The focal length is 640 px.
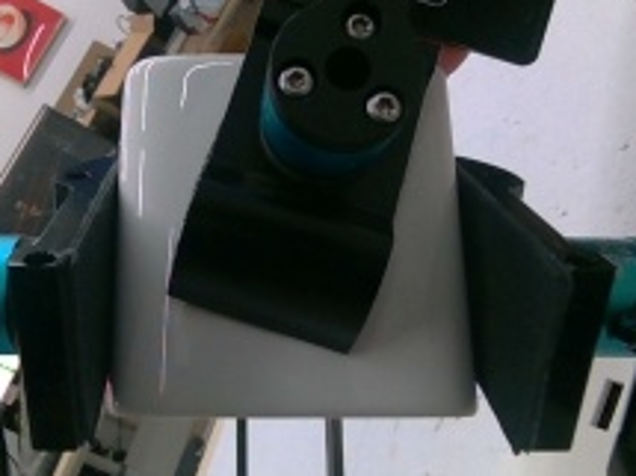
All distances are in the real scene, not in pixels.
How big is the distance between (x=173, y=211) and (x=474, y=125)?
30.9cm

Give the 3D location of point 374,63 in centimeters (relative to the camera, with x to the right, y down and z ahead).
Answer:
(0.7, -2.3, 8.3)

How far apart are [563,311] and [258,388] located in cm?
3.8

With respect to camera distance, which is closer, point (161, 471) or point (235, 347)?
point (235, 347)

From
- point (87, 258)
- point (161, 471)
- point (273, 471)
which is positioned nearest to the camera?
point (87, 258)

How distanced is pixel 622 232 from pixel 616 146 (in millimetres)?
42

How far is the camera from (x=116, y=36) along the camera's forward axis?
10.676 ft

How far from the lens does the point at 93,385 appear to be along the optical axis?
7.9 centimetres

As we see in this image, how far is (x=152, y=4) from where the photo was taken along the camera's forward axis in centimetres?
274.1

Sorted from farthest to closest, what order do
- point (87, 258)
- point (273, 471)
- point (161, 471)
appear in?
point (161, 471) → point (273, 471) → point (87, 258)

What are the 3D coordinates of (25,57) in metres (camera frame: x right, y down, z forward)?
(-1.486, -0.916, 3.041)

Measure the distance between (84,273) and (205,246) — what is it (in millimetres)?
15

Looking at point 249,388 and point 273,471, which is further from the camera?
point 273,471

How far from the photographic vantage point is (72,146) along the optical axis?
5.840 feet

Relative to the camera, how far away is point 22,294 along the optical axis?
69mm

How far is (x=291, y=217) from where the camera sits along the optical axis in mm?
72

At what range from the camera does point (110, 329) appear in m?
0.086

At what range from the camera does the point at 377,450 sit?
1.009 ft

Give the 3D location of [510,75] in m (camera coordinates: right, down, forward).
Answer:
(0.103, -0.089, 0.364)

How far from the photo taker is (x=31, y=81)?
3039mm

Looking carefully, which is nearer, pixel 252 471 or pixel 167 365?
pixel 167 365

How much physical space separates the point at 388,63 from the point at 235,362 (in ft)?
0.143

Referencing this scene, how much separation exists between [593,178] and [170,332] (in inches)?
8.85
